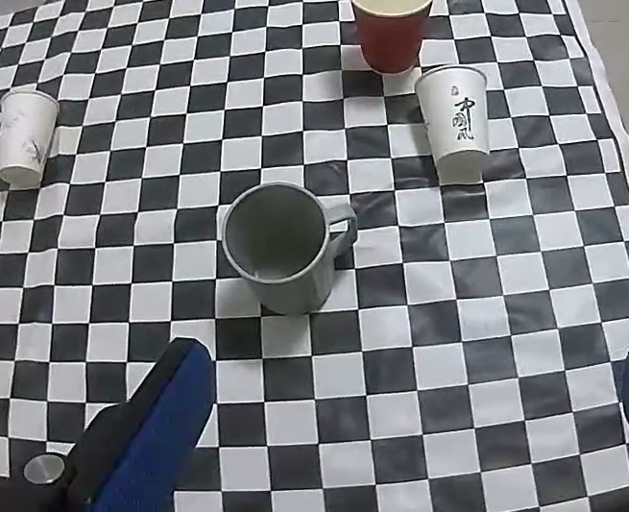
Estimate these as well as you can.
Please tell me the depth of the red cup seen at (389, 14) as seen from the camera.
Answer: 56.7 centimetres
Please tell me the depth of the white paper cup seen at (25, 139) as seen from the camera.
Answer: 61.9 centimetres
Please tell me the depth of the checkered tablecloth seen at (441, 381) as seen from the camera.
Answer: 52.5 centimetres
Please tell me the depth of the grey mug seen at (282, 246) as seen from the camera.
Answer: 53.3 centimetres
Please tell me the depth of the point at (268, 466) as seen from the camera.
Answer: 51.1 centimetres
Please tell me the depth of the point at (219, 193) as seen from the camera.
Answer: 62.1 centimetres
